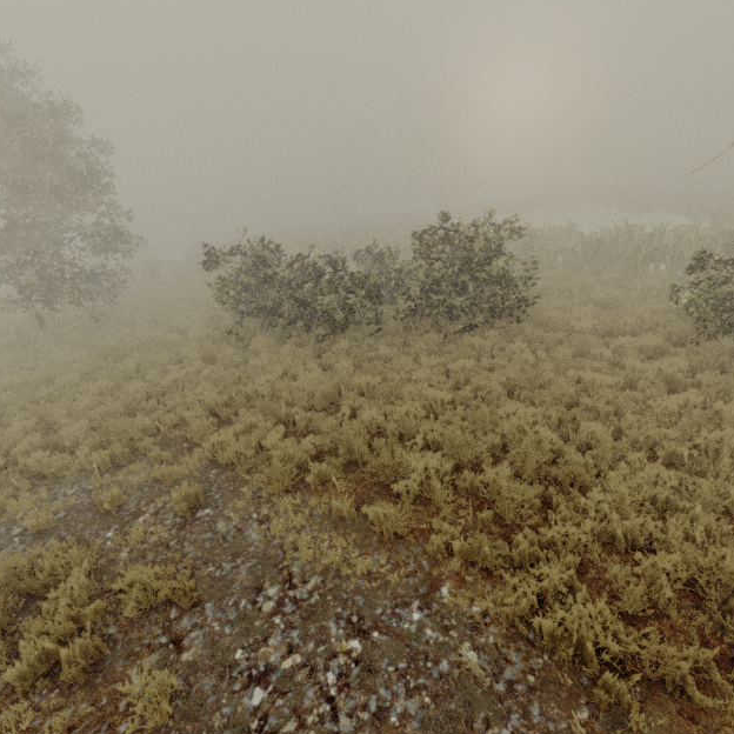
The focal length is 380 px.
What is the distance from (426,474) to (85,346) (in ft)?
49.0

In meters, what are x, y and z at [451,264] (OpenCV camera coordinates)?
(2.47, -3.02, 11.03)

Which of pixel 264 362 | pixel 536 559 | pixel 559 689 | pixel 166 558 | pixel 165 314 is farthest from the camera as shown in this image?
pixel 165 314

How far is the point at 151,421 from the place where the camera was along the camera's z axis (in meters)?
8.82

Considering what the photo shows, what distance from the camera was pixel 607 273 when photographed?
14424 mm

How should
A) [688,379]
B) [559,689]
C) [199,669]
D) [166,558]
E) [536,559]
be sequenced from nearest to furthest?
[559,689] → [199,669] → [536,559] → [166,558] → [688,379]

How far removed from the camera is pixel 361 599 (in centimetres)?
460

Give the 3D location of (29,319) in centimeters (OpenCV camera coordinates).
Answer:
(-1780, -252, 1974)

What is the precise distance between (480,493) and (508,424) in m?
1.24

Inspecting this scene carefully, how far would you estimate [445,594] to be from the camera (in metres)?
4.53

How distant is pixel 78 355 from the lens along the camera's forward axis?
13.9 m

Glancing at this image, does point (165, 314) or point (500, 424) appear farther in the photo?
point (165, 314)

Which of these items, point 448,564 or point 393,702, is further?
point 448,564

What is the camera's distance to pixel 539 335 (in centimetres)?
1044

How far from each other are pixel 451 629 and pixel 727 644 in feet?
8.76

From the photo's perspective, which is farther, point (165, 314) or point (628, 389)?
point (165, 314)

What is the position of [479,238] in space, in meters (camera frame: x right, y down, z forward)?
(2.98, -3.42, 9.96)

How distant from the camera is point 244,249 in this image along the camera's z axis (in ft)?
38.8

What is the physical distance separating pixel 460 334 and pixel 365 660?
338 inches

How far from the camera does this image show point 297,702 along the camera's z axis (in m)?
3.73

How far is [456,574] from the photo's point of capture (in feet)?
15.6

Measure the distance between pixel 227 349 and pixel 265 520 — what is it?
23.4 ft
